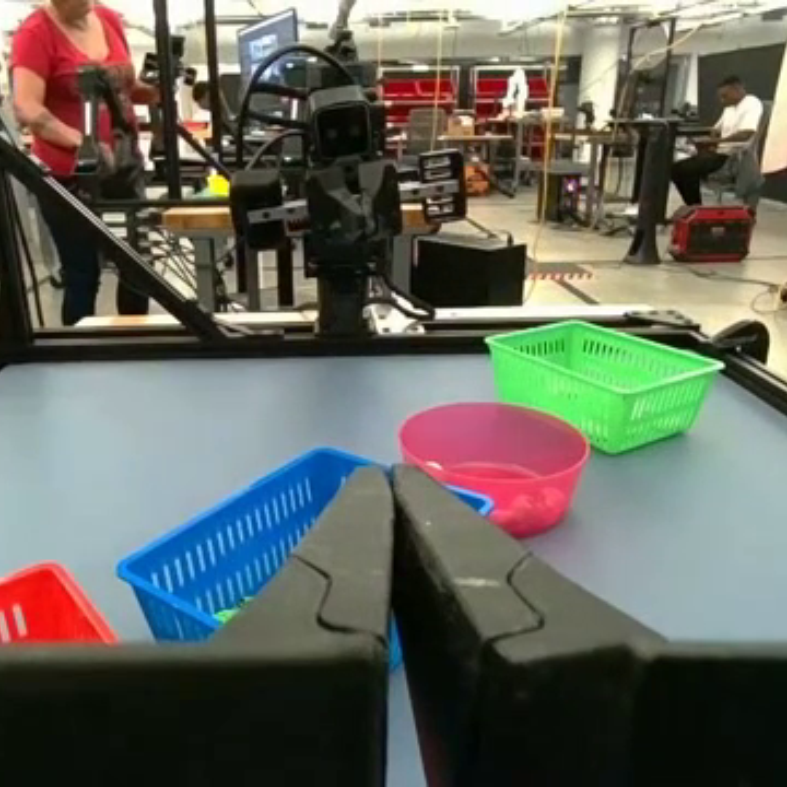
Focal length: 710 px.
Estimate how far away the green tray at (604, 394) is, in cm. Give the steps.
Real size ~ 16.0 cm
Opposite edges: (492, 356), (696, 416)
Apparent size = sqrt((696 - 492)**2 + (416 - 356)**2) = 213 px
Distance = focal length * real size / apparent size = 710 * 16.0 / 213 = 53.3 cm
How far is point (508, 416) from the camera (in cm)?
49.9
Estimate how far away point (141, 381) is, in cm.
71.2
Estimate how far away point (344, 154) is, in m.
0.57
